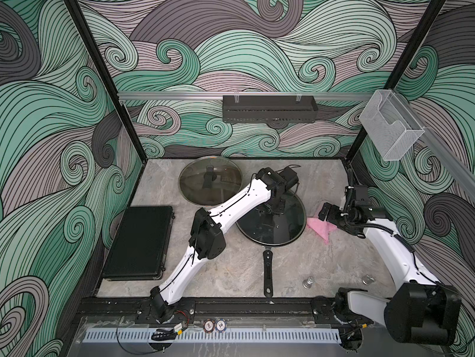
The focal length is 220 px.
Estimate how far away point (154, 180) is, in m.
1.14
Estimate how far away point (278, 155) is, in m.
1.26
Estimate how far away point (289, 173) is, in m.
0.70
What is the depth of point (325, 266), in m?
0.86
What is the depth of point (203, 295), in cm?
78.4
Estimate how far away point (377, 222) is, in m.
0.55
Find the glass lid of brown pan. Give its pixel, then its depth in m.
(205, 181), 0.914 m
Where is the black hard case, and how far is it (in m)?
(143, 233), 0.888 m
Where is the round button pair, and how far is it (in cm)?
(209, 324), 72.2 cm
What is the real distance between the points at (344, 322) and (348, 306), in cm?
13.0
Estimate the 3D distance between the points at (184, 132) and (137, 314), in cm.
82.3
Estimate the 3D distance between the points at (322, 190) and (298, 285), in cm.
49.0
